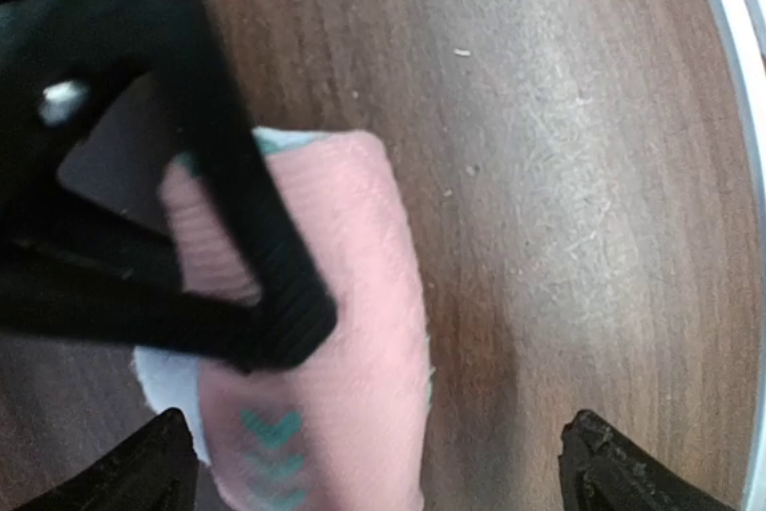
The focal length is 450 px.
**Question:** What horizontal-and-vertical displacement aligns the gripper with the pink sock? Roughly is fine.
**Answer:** 12 millimetres left / 8 millimetres up

